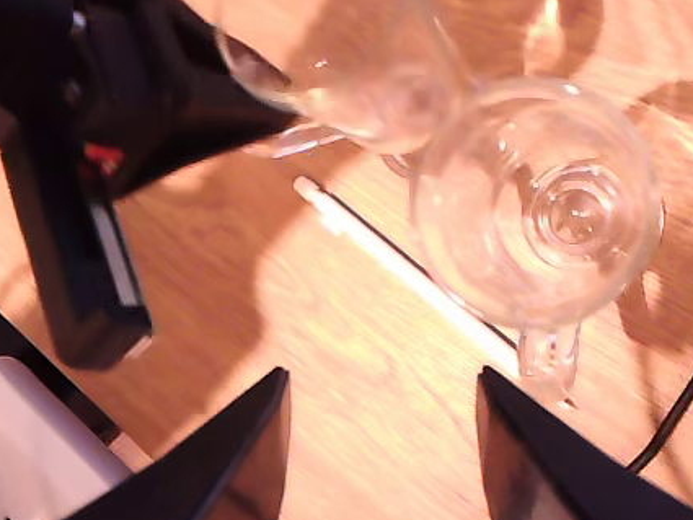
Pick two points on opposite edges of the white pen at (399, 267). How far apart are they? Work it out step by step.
Physical span: about 12.4 cm
Opposite edges: (294, 181), (517, 364)
Span in the image = sqrt((517 - 294)^2 + (364 - 181)^2) = 288 px
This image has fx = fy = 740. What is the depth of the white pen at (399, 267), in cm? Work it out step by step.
Depth = focal length * physical span / span in the image = 740 * 12.4 / 288 = 31.9 cm
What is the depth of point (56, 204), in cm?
15.5
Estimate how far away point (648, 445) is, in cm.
27.4
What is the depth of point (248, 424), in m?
0.106
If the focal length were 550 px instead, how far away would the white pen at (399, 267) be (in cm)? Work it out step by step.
Depth = focal length * physical span / span in the image = 550 * 12.4 / 288 = 23.7 cm
